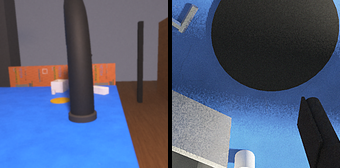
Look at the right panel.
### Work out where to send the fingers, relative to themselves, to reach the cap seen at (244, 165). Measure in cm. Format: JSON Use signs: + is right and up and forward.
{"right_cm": 1.3, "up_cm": -11.7, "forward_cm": 6.1}

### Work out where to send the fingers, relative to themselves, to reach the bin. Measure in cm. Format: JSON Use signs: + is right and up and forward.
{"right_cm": -4.0, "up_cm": -5.1, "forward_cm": 3.9}

